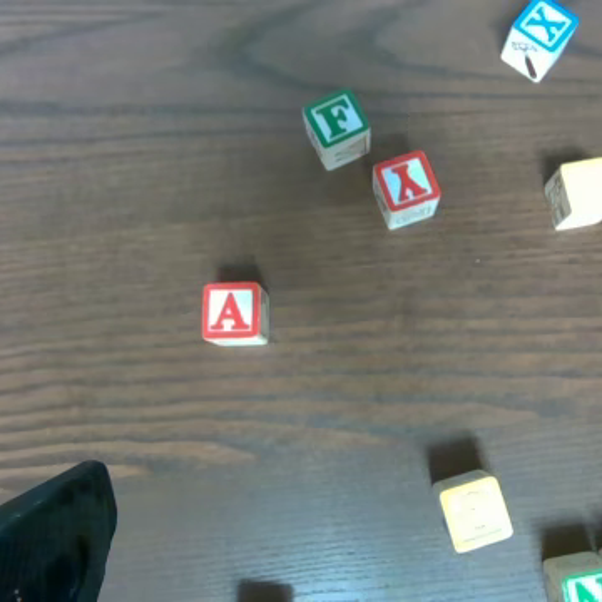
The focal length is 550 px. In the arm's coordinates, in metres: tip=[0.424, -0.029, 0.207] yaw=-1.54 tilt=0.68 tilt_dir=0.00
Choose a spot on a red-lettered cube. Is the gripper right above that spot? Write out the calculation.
Red-lettered cube: pixel (236, 310)
Where the gripper would land: (357, 446)
Gap right in the picture: about -0.065 m
Gap up in the picture: about 0.070 m
Picture right, in the arm's axes = (cos(yaw), sin(yaw)) = (cos(-1.54), sin(-1.54)) = (0.031, -1.000)
Picture up, in the arm's axes = (-sin(yaw), cos(yaw)) = (1.000, 0.031)
Move = gap right * picture right + gap up * picture up = -0.065 * (0.031, -1.000) + 0.070 * (1.000, 0.031) = (0.068, 0.067) m
New position = tip + move = (0.424, -0.029) + (0.068, 0.067) = (0.492, 0.038) m
Distance to move = sqrt(0.068^2 + 0.067^2) = 0.095 m
Lined up (within 0.02 m)? 0.095 >= 0.02, so no
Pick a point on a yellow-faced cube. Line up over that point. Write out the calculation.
Yellow-faced cube: pixel (470, 492)
Where the gripper would land: (357, 446)
Gap right in the picture: about 0.057 m
Gap up in the picture: about -0.021 m
Picture right, in the arm's axes = (cos(yaw), sin(yaw)) = (cos(-1.54), sin(-1.54)) = (0.031, -1.000)
Picture up, in the arm's axes = (-sin(yaw), cos(yaw)) = (1.000, 0.031)
Move = gap right * picture right + gap up * picture up = 0.057 * (0.031, -1.000) + (-0.021) * (1.000, 0.031) = (-0.019, -0.058) m
New position = tip + move = (0.424, -0.029) + (-0.019, -0.058) = (0.405, -0.087) m
Distance to move = sqrt((-0.019)^2 + (-0.058)^2) = 0.061 m
Lined up to begin with (within 0.02 m)? 0.061 >= 0.02, so no
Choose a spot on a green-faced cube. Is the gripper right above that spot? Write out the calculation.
Green-faced cube: pixel (336, 122)
Where the gripper would land: (357, 446)
Gap right in the picture: about -0.014 m
Gap up in the picture: about 0.180 m
Picture right, in the arm's axes = (cos(yaw), sin(yaw)) = (cos(-1.54), sin(-1.54)) = (0.031, -1.000)
Picture up, in the arm's axes = (-sin(yaw), cos(yaw)) = (1.000, 0.031)
Move = gap right * picture right + gap up * picture up = -0.014 * (0.031, -1.000) + 0.180 * (1.000, 0.031) = (0.180, 0.020) m
New position = tip + move = (0.424, -0.029) + (0.180, 0.020) = (0.604, -0.009) m
Distance to move = sqrt(0.180^2 + 0.020^2) = 0.181 m
Lined up (within 0.02 m)? 0.181 >= 0.02, so no
